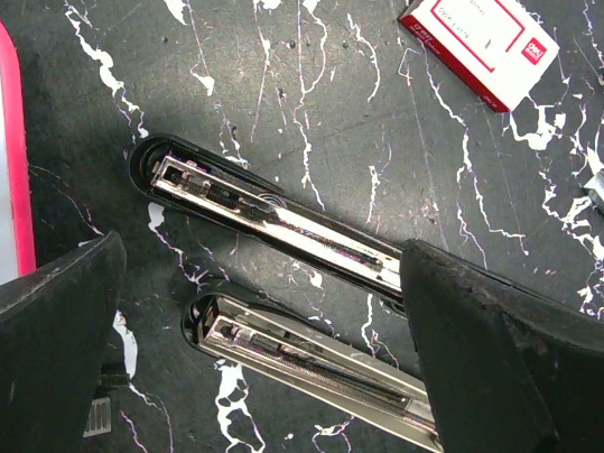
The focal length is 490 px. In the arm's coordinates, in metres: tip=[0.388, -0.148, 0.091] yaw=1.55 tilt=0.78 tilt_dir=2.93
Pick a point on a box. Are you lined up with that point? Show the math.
Box: pixel (467, 20)
Spot straight below the gripper: (236, 217)
Gap right in the image ~ 0.106 m
Gap up in the image ~ 0.085 m
Image right, in the arm's axes = (cos(yaw), sin(yaw)) = (cos(1.55), sin(1.55)) = (0.021, 1.000)
Image up, in the arm's axes = (-sin(yaw), cos(yaw)) = (-1.000, 0.021)
Move = gap right * image right + gap up * image up = 0.106 * (0.021, 1.000) + 0.085 * (-1.000, 0.021) = (-0.083, 0.108) m
Goal = tip + move = (0.388, -0.148) + (-0.083, 0.108) = (0.305, -0.040) m
Length of the move = sqrt((-0.083)**2 + 0.108**2) = 0.136 m
Lined up (within 0.02 m)? 0.136 >= 0.02, so no
